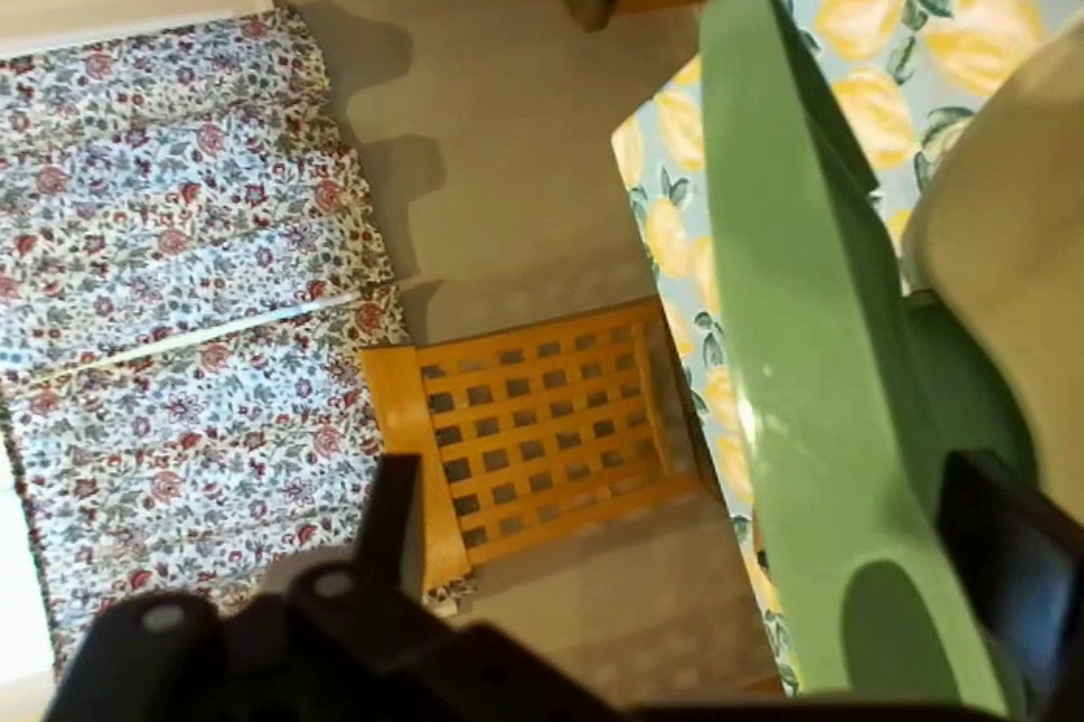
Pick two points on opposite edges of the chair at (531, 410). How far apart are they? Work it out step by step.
Real size ≈ 37.4 cm
Edge pixels: (509, 331), (567, 535)
Size in the image = √((567 − 509)² + (535 − 331)²) = 212 px
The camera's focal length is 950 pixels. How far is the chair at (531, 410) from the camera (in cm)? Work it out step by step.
Depth = focal length × real size ÷ size in the image = 950 × 37.4 ÷ 212 = 167.6 cm
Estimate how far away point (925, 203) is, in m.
0.33
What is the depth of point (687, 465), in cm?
174.9
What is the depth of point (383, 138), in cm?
184.1
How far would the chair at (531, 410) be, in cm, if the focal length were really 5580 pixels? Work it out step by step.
Depth = focal length × real size ÷ size in the image = 5580 × 37.4 ÷ 212 = 984.4 cm
